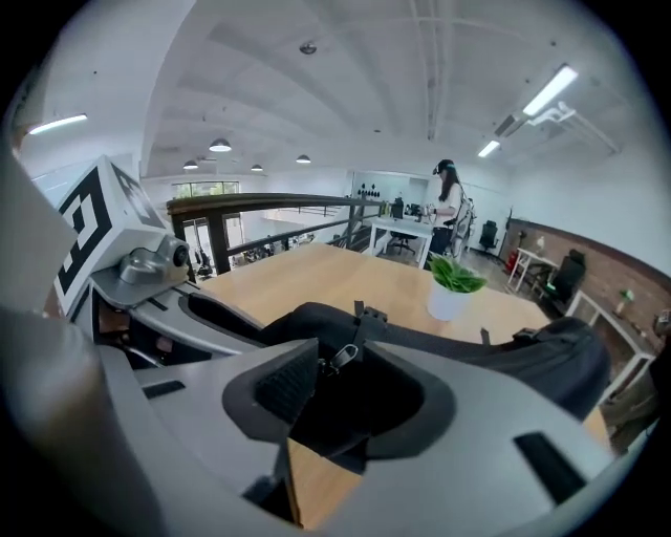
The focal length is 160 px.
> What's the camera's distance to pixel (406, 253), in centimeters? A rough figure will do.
335
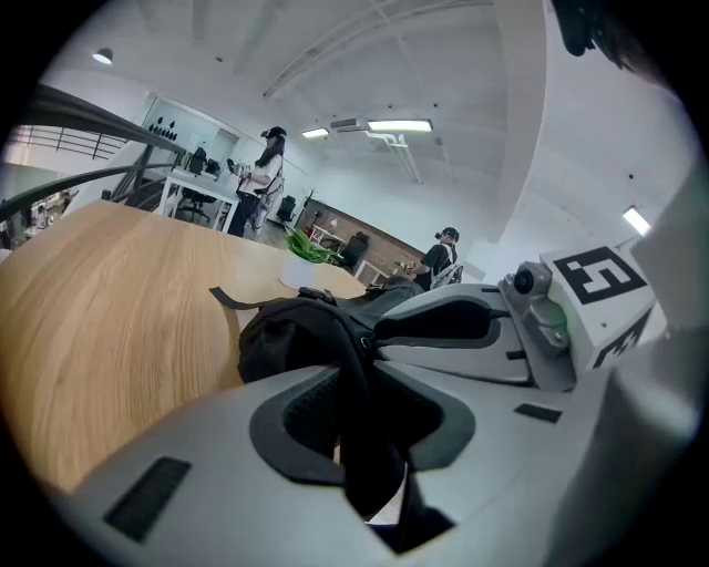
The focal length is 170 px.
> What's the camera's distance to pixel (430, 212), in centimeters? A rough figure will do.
303
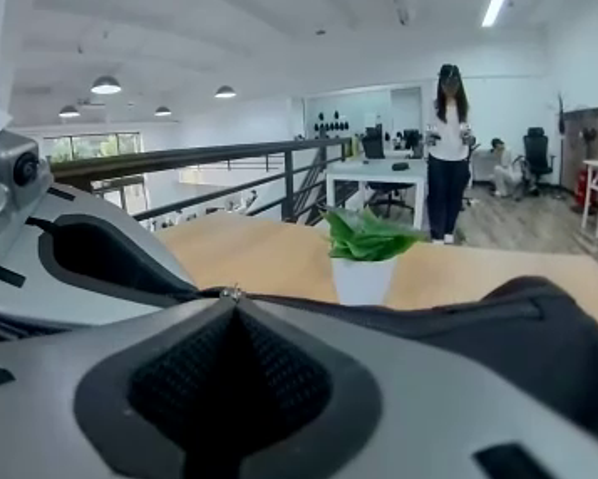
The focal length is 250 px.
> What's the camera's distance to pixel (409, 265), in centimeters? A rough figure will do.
56
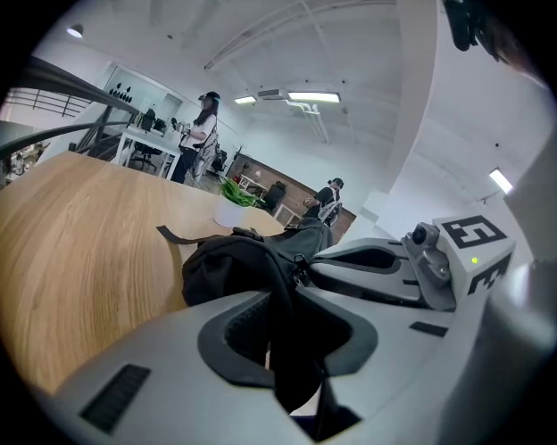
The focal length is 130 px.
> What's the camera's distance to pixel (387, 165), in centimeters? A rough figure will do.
153
